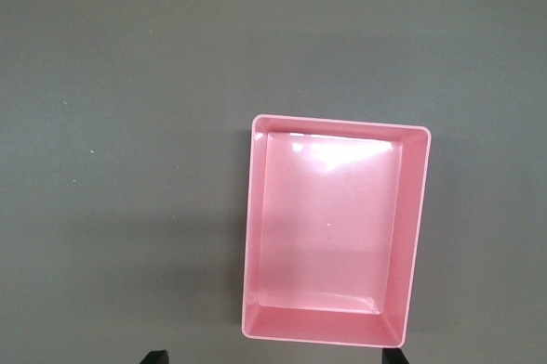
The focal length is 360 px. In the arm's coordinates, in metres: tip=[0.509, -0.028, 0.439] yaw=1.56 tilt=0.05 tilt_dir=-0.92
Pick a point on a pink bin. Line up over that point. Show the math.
Pink bin: pixel (331, 232)
Spot straight below the gripper: (300, 222)
Offset right in the picture ≈ 0.051 m
Offset up in the picture ≈ -0.018 m
Picture right, in the arm's axes = (cos(yaw), sin(yaw)) = (cos(1.56), sin(1.56)) = (0.011, 1.000)
Picture up, in the arm's axes = (-sin(yaw), cos(yaw)) = (-1.000, 0.011)
Move = offset right * picture right + offset up * picture up = 0.051 * (0.011, 1.000) + (-0.018) * (-1.000, 0.011) = (0.019, 0.051) m
New position = tip + move = (0.509, -0.028) + (0.019, 0.051) = (0.528, 0.023) m
Distance to move = sqrt(0.019^2 + 0.051^2) = 0.054 m
Lined up to begin with (within 0.02 m)? 0.054 >= 0.02, so no
